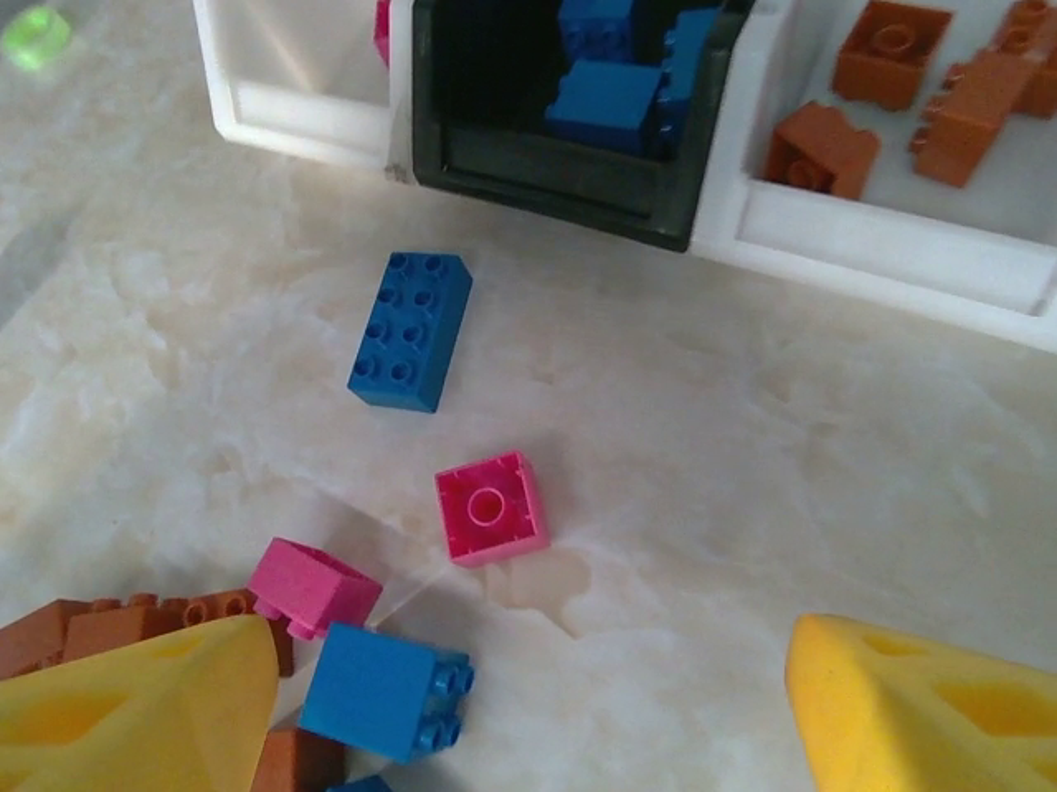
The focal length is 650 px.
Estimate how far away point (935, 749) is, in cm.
6.2
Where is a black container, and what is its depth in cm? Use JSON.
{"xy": [489, 58], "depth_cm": 27.4}
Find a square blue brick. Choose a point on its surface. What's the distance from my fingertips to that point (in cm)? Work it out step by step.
Where the fingertips would meet: pixel (533, 648), depth ≈ 9.3 cm
Square blue brick: pixel (603, 106), depth ≈ 25.6 cm
Ahead = object depth - fingertip depth = 25.6 - 9.3 = 16.3 cm
Right of the fingertips ≈ 2.9 cm
Down from the fingertips ≈ -15.3 cm
Total distance = √(ahead² + right² + down²) = √(16.3² + 2.9² + (-15.3)²) = 22.5 cm
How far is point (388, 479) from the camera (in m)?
0.257
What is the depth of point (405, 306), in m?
0.264
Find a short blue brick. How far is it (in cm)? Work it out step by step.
Pixel: (402, 363)
Edges: (369, 318), (454, 341)
Span in pixels = √((454 - 369)² + (341 - 318)²) = 88 px
Physical span ≈ 3.5 cm
Distance from the camera = focal length × physical span / span in pixels = 650 × 3.5 / 88 = 25.9 cm
